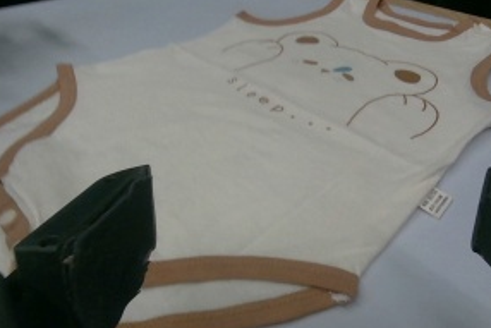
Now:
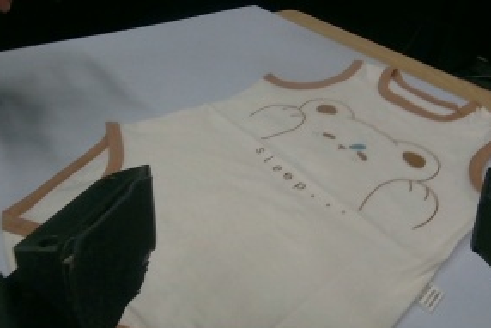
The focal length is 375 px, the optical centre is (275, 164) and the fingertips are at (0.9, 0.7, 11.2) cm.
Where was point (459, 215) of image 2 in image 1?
[463, 122]
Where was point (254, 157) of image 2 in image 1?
[226, 86]
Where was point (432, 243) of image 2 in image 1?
[434, 150]
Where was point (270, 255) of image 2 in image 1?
[242, 174]
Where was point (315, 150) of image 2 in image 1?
[294, 76]
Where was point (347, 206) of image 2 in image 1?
[333, 123]
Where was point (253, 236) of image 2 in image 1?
[223, 158]
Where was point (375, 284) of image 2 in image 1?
[369, 194]
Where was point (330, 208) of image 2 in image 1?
[313, 126]
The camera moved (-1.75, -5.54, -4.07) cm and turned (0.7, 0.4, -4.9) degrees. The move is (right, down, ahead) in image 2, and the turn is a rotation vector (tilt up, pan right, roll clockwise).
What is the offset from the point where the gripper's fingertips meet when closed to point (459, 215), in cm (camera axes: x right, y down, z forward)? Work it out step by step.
Match in image 1: (463, 122)
Lens distortion: small
Without the rotation = (463, 122) rotated by (-0.7, -0.4, 4.9) degrees = (462, 143)
Parallax in y = 143 − 215 = -72 px
Pixels from centre = 143 − 164 = -21 px
Depth = (focal length × move down − pixels from centre × move ahead) ÷ parallax = (375 × (-5.54) − (-21) × (-4.07)) ÷ (-72) = (-2077.5 − 85.47) ÷ (-72) = -2162.97 ÷ (-72) = 30.0 cm
Right of the camera = (x − centre x) × depth ÷ focal length = (459 − 275) × 30.0 ÷ 375 = 14.7 cm
Down from the camera = (y − centre y) × depth ÷ focal length = (215 − 164) × 30.0 ÷ 375 = 4.1 cm
Offset = (right, down, depth) − fingertips = (14.7, 4.1, 30.0) − (0.9, 0.7, 11.2) = (13.8, 3.4, 18.8) cm
Between the fingers? no
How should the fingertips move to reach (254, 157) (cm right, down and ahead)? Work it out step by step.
Match in image 1: (226, 86)
Lens distortion: small
Without the rotation = (226, 86) rotated by (-0.7, -0.4, 4.9) degrees = (230, 87)
Parallax in y = 87 − 157 = -70 px
Pixels from centre = 87 − 164 = -77 px
Depth = (focal length × move down − pixels from centre × move ahead) ÷ parallax = (375 × (-5.54) − (-77) × (-4.07)) ÷ (-70) = (-2077.5 − 313.39) ÷ (-70) = -2390.89 ÷ (-70) = 34.2 cm
Right of the camera = (x − centre x) × depth ÷ focal length = (254 − 275) × 34.2 ÷ 375 = -1.9 cm
Down from the camera = (y − centre y) × depth ÷ focal length = (157 − 164) × 34.2 ÷ 375 = -0.6 cm
Offset = (right, down, depth) − fingertips = (-1.9, -0.6, 34.2) − (0.9, 0.7, 11.2) = (-2.8, -1.3, 23.0) cm
Between the fingers? no
